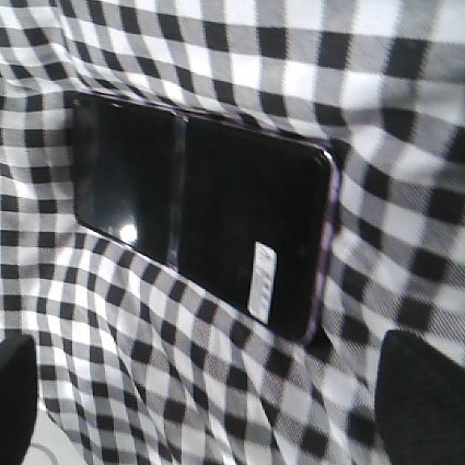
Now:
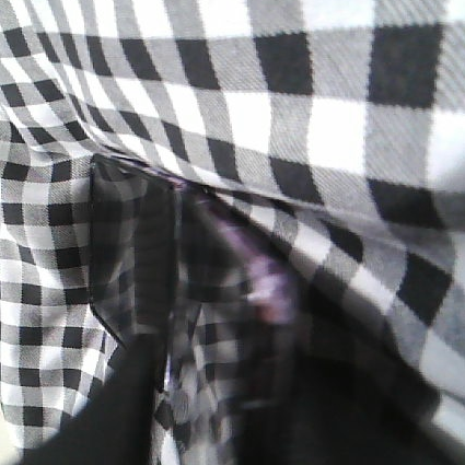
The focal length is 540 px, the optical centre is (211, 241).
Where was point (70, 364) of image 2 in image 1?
[45, 260]
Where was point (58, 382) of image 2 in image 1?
[34, 274]
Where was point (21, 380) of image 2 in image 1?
[2, 273]
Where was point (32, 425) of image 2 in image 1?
[11, 309]
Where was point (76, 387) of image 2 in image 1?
[50, 277]
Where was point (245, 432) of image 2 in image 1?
moved
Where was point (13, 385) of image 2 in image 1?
out of view
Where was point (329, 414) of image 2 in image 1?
on the gripper
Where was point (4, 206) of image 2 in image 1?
out of view
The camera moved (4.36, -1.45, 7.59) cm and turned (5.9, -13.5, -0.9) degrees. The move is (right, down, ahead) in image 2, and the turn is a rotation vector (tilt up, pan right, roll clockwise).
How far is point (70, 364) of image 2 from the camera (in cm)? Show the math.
Same point in image 1: (45, 260)
Lens distortion: small
Corrected for the turn = (45, 260) rotated by (-5.9, 13.5, 0.9) degrees = (176, 313)
Shift in x = 176 - 70 = 106 px
Pixels from centre = 176 - 211 = -35 px
Depth = (focal length * move right - pixels from centre * move ahead) / shift = (540 * 4.36 - (-35) * 7.59) / 106 = (2354.4 - (-265.65)) / 106 = 2620.05 / 106 = 24.7 cm
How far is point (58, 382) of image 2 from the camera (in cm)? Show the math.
Same point in image 1: (34, 274)
Lens distortion: small
Corrected for the turn = (34, 274) rotated by (-5.9, 13.5, 0.9) degrees = (165, 326)
Shift in x = 165 - 58 = 107 px
Pixels from centre = 165 - 211 = -46 px
Depth = (focal length * move right - pixels from centre * move ahead) / shift = (540 * 4.36 - (-46) * 7.59) / 107 = (2354.4 - (-349.14)) / 107 = 2703.54 / 107 = 25.3 cm
